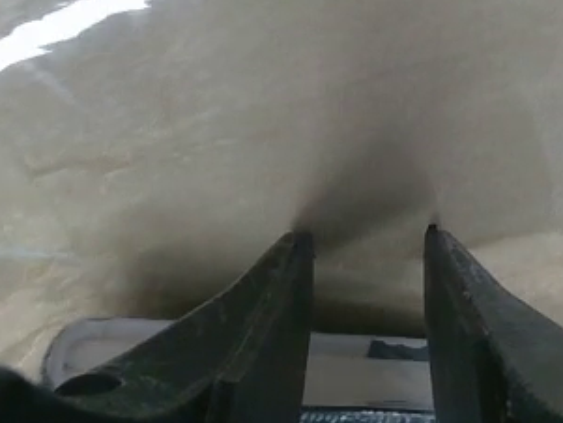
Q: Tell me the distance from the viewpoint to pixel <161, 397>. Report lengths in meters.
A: about 0.069 m
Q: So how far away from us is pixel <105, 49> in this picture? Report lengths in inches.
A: about 4.8 in
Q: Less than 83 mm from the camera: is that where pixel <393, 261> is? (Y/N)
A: N
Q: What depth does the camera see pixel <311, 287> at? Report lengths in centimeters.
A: about 15.0 cm
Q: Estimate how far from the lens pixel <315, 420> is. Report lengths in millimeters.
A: about 143 mm
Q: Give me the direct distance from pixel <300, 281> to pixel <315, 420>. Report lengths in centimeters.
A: about 3.0 cm
